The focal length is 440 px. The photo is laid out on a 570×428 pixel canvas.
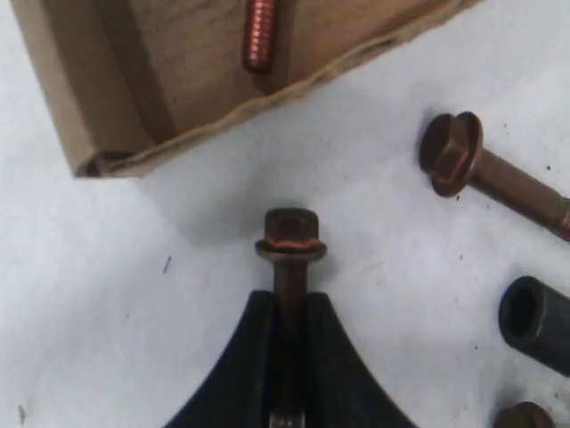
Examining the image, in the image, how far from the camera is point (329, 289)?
0.406ft

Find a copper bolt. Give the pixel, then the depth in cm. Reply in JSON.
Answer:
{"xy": [289, 233], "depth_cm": 10.3}

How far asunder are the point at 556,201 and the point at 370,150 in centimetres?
5.2

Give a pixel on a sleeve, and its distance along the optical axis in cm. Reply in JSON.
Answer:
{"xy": [534, 322], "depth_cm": 12.2}

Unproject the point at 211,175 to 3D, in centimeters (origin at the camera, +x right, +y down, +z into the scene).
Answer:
(-2.0, -0.5, 11.7)

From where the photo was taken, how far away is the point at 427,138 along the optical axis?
12.1 centimetres

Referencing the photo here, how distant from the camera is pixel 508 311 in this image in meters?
0.130

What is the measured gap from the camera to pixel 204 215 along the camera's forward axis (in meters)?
0.118

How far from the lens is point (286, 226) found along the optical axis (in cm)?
10.3

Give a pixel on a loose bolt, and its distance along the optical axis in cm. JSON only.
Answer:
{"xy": [459, 155], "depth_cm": 11.2}

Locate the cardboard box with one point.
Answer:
[62, 108]

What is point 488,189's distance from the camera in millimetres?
119

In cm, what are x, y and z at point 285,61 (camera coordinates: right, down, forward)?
(0.0, -3.5, 11.4)

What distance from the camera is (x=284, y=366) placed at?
0.336ft

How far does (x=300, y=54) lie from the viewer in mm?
115

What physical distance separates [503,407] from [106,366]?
0.117m

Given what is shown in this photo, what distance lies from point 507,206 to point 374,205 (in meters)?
0.037
